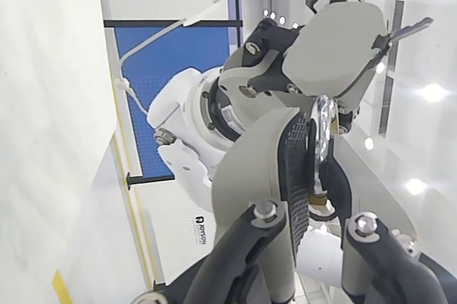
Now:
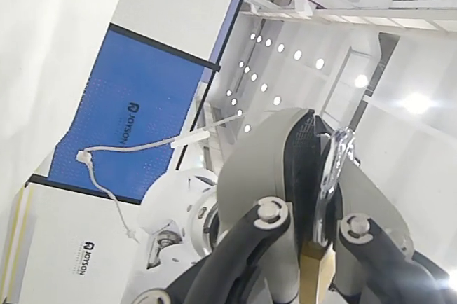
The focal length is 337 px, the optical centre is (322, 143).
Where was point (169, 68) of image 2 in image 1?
[197, 42]
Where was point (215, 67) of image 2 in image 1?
[237, 23]
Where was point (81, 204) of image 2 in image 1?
[178, 189]
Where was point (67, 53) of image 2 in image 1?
[60, 50]
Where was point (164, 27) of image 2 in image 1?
[175, 4]
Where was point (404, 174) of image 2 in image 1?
out of view
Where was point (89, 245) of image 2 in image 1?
[199, 219]
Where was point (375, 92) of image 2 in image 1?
out of view
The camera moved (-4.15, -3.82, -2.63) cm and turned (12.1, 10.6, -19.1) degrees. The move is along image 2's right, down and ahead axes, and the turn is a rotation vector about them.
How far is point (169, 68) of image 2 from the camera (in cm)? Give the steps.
In image 1: (197, 42)
Lens distortion: small
Without the rotation = (197, 42) rotated by (-12.1, -10.6, 19.1) degrees = (161, 64)
Shift in x = 161 - 169 = -8 px, too small to triangulate
Depth by eye: about 289.5 cm
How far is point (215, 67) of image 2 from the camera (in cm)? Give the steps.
In image 1: (237, 23)
Lens distortion: small
Without the rotation = (237, 23) rotated by (-12.1, -10.6, 19.1) degrees = (208, 63)
Shift in x = 208 - 215 = -7 px, too small to triangulate
Depth by eye: about 300.3 cm
